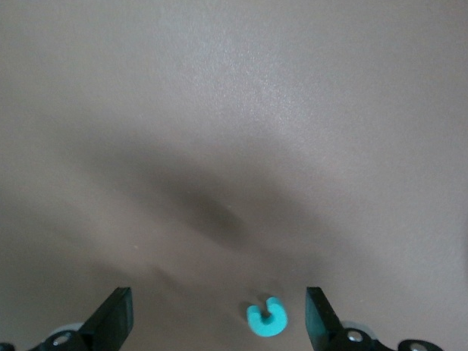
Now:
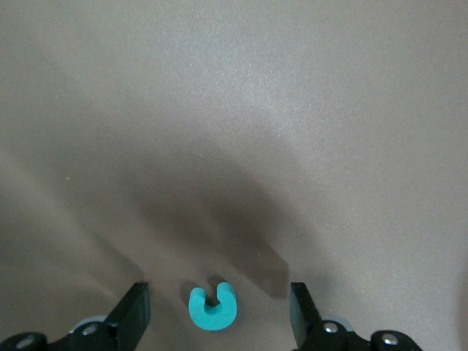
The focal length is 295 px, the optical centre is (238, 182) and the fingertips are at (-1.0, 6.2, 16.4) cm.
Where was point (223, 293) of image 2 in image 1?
[272, 306]
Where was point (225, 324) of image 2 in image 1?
[280, 329]
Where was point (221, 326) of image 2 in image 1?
[277, 331]
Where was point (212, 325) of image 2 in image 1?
[269, 332]
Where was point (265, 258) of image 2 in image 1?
[299, 270]
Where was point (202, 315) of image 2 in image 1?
[260, 326]
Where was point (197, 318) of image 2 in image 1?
[257, 329]
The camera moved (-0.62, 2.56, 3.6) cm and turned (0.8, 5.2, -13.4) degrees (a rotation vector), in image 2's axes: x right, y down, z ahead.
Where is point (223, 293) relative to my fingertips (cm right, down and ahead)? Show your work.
In image 1: (272, 306)
Lens distortion: small
Corrected for the turn = (272, 306) rotated by (-0.8, -5.2, 13.4) degrees = (215, 312)
Disparity in y = 312 - 293 = 19 px
Pixels from centre = 312 - 182 = 130 px
Depth = (focal length · move down - pixels from centre · move ahead) / disparity = (295 · 2.56 - 130 · 3.6) / 19 = (755.2 - 468) / 19 = 287.2 / 19 = 15.1 cm
Right of the camera = (x - centre x) · depth / focal length = (223 - 238) · 15.1 / 295 = -0.8 cm
Down from the camera = (y - centre y) · depth / focal length = (293 - 182) · 15.1 / 295 = 5.7 cm
Offset = (right, down, depth) - fingertips = (-0.8, 5.7, 15.1) - (-1.0, 6.2, 16.4) = (0.2, -0.5, -1.3) cm
Is that point where the fingertips would close? yes
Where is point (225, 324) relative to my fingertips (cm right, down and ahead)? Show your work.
In image 1: (280, 329)
Lens distortion: small, but the shift is too small to rely on once the turn is undone
Estimated depth ≈ 15.0 cm
Right of the camera = (x - centre x) · depth / focal length = (225 - 238) · 15.0 / 295 = -0.7 cm
Down from the camera = (y - centre y) · depth / focal length = (324 - 182) · 15.0 / 295 = 7.2 cm
Offset = (right, down, depth) - fingertips = (-0.7, 7.2, 15.0) - (-1.0, 6.2, 16.4) = (0.3, 1.0, -1.4) cm
Is that point where the fingertips would close? yes
